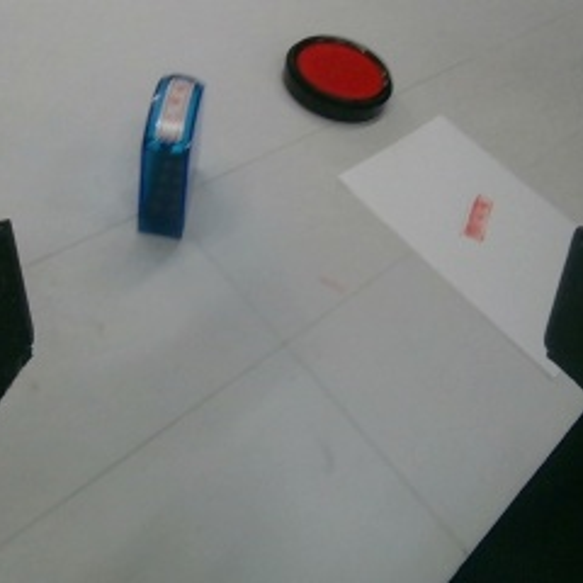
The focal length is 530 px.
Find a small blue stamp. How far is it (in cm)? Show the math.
Pixel: (171, 156)
Endpoints: (156, 235), (178, 76)
Apparent span = sqrt((178 - 156)**2 + (235 - 76)**2) = 161 px
True span ~ 7.0 cm
Distance = focal length * true span / apparent span = 530 * 7.0 / 161 = 23.0 cm
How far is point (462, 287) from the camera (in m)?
0.267
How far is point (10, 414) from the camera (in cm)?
19.0
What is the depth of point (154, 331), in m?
0.219
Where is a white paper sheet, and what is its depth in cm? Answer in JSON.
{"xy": [467, 244], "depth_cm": 28.4}
